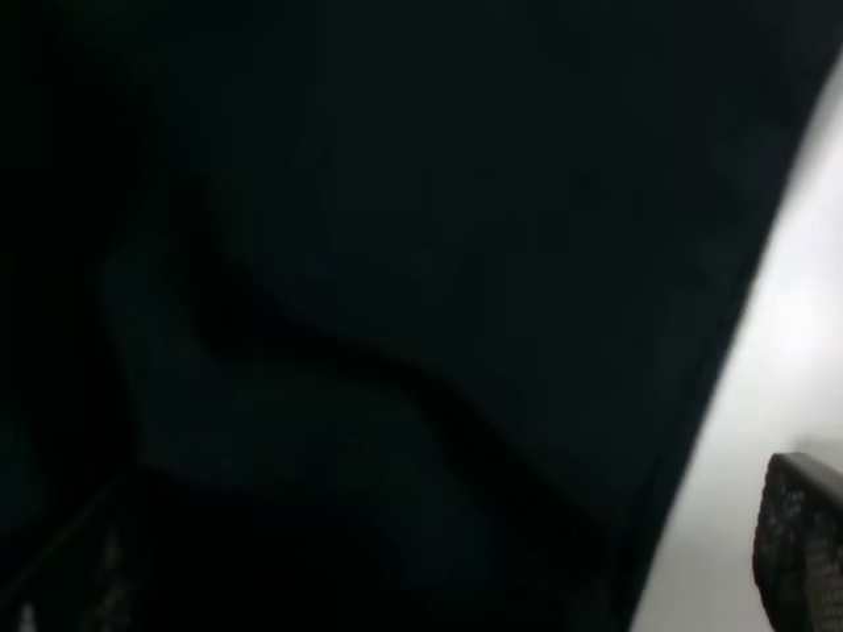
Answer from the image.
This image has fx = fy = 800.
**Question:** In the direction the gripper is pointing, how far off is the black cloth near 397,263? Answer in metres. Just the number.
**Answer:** 0.025

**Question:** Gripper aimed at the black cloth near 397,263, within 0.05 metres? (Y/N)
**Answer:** Y

